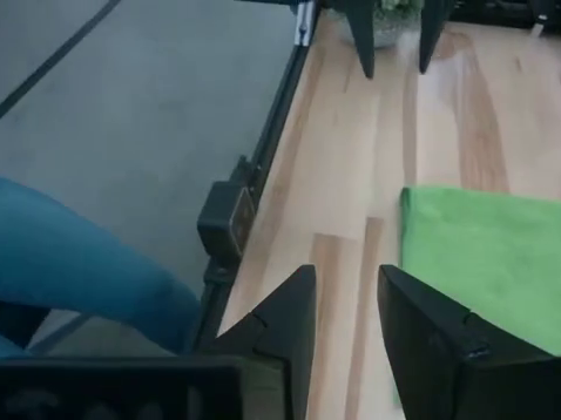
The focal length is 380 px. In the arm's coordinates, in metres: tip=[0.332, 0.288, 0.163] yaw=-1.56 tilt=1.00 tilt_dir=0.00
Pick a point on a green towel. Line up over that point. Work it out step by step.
Green towel: pixel (532, 264)
Spot straight below the gripper: (321, 397)
Error right in the image ≈ 0.181 m
Error up in the image ≈ 0.103 m
Image right, in the arm's axes = (cos(yaw), sin(yaw)) = (cos(-1.56), sin(-1.56)) = (0.011, -1.000)
Image up, in the arm's axes = (-sin(yaw), cos(yaw)) = (1.000, 0.011)
Move = error right × image right + error up × image up = 0.181 × (0.011, -1.000) + 0.103 × (1.000, 0.011) = (0.105, -0.180) m
Goal = tip + move = (0.332, 0.288) + (0.105, -0.180) = (0.437, 0.108) m
Distance to move = √(0.105² + (-0.180)²) = 0.208 m
Lined up to begin with (within 0.02 m)? 0.208 ≥ 0.02, so no
